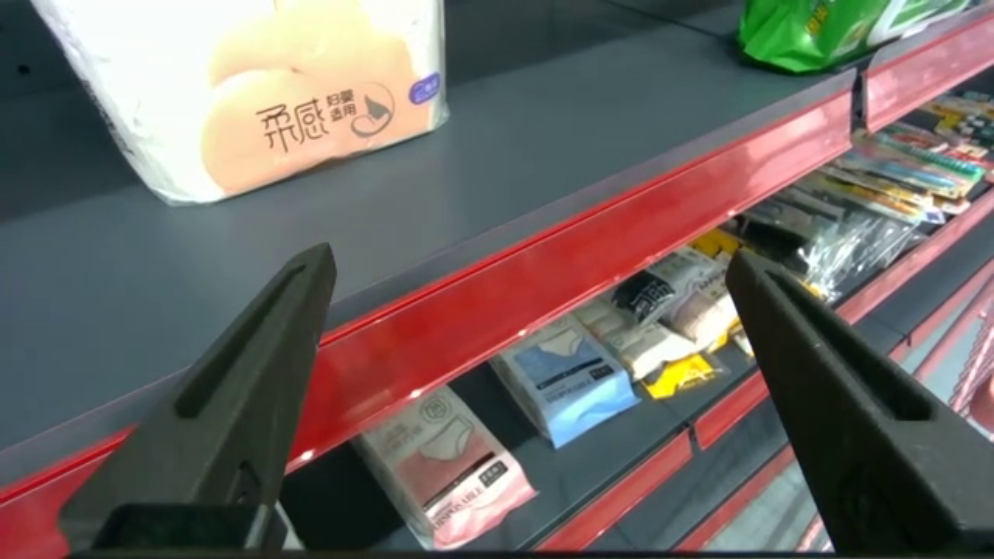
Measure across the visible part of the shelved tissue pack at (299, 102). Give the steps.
Real size ≈ 15.4 cm
Endpoints: (98, 102), (443, 102)
Size in the image = 443 - 98 = 345 px
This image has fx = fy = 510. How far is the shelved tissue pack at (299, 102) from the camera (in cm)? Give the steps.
Depth = focal length × real size / size in the image = 510 × 15.4 / 345 = 22.8 cm
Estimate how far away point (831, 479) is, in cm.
8.7
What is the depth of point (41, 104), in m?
0.327
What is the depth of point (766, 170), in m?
0.302
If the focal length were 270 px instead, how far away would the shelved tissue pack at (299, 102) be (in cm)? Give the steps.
Depth = focal length × real size / size in the image = 270 × 15.4 / 345 = 12.1 cm
